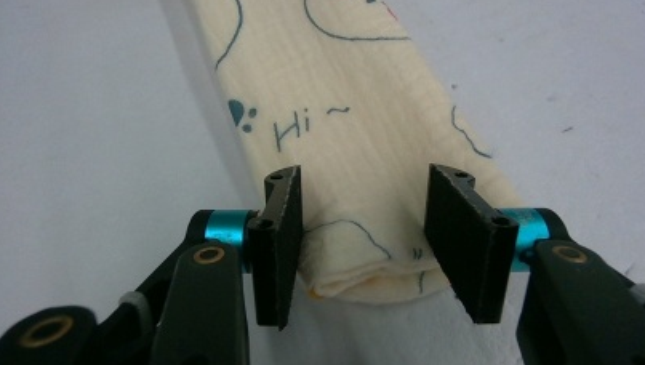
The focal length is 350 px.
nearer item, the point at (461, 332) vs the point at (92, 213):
The point at (461, 332)
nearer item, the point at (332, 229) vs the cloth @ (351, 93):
The point at (332, 229)
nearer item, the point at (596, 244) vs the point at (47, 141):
The point at (596, 244)
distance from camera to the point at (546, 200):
4 in
